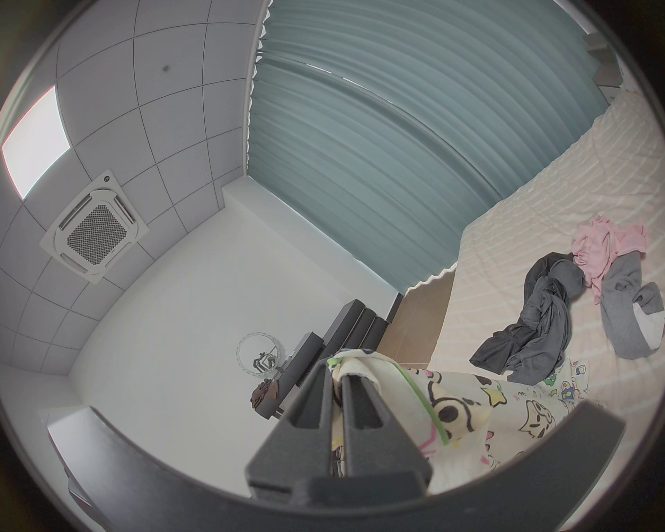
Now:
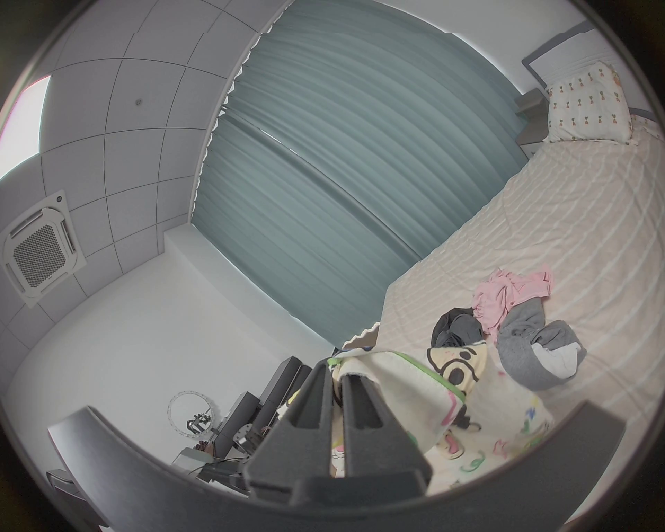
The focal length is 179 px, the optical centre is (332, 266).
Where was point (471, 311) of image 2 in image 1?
[571, 257]
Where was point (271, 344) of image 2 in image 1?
[336, 287]
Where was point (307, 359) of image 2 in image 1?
[370, 302]
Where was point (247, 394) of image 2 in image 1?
[312, 334]
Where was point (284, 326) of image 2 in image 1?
[349, 270]
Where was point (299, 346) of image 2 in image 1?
[363, 290]
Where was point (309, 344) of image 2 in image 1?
[374, 288]
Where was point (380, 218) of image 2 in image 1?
[456, 149]
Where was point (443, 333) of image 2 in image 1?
[542, 279]
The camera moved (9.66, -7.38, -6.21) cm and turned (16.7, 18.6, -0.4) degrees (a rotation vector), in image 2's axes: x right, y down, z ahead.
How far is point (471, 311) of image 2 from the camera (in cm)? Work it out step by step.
Same point in image 1: (571, 257)
Lens distortion: too large to triangulate
Depth ≈ 54.4 cm
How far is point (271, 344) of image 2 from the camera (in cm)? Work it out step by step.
Same point in image 1: (336, 287)
Lens distortion: too large to triangulate
Depth ≈ 204.5 cm
